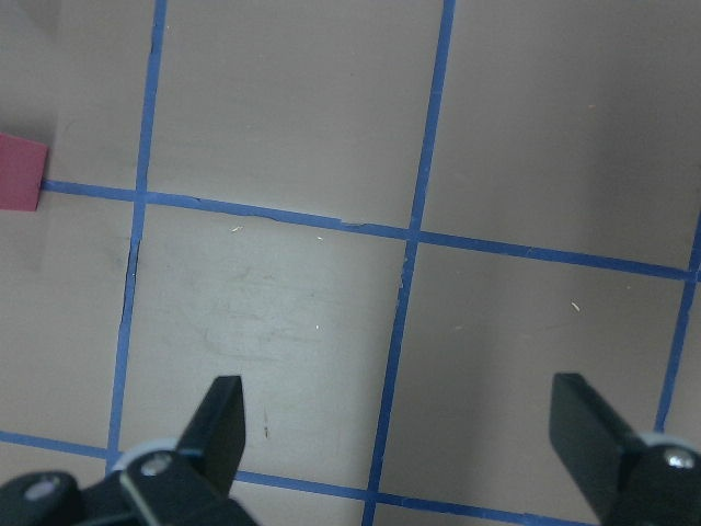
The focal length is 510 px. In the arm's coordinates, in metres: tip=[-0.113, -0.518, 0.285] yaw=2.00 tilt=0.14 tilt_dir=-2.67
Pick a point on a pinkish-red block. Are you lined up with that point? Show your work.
Pinkish-red block: at (23, 158)
Spot straight below the gripper: (383, 285)
Gap right in the image ≈ -0.293 m
Gap up in the image ≈ 0.111 m
Image right, in the arm's axes = (cos(yaw), sin(yaw)) = (cos(2.00), sin(2.00)) = (-0.416, 0.909)
Image up, in the arm's axes = (-sin(yaw), cos(yaw)) = (-0.909, -0.416)
Move = gap right × image right + gap up × image up = -0.293 × (-0.416, 0.909) + 0.111 × (-0.909, -0.416) = (0.021, -0.313) m
New position = tip + move = (-0.113, -0.518) + (0.021, -0.313) = (-0.092, -0.831) m
Length of the move = √(0.021² + (-0.313)²) = 0.314 m
Lined up (within 0.02 m)? 0.314 ≥ 0.02, so no
